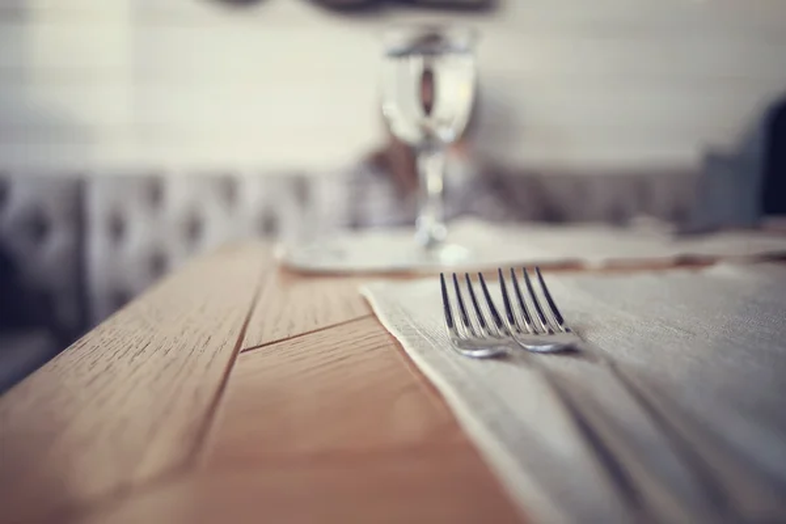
The real-world width of the wine glass @ (429, 114) is close to 60 millimetres.
In this image, the depth of the wine glass @ (429, 114) is roughly 680 millimetres.
Lengthwise, the wine glass @ (429, 114) comes in at around 162 millimetres.
